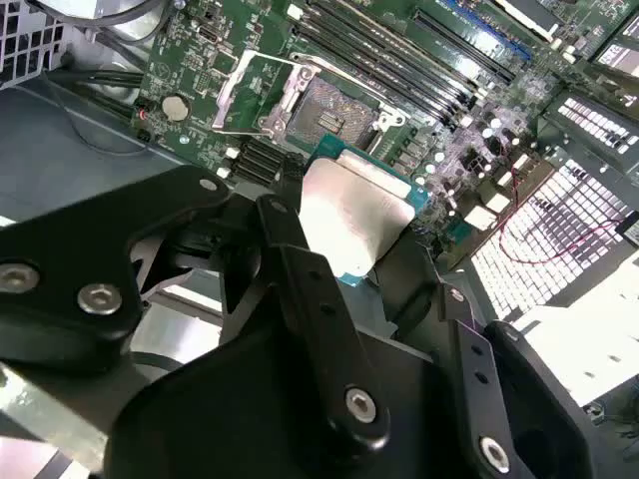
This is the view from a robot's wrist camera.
The point at [535, 41] is how far from the point at [441, 312], in inches? Answer: 7.6 inches
How far off is the point at [572, 200] from the point at [259, 192], in inches? Answer: 9.9 inches
Is the point at [397, 268] nearer than 3.4 inches to the camera or not? (Y/N) Answer: N
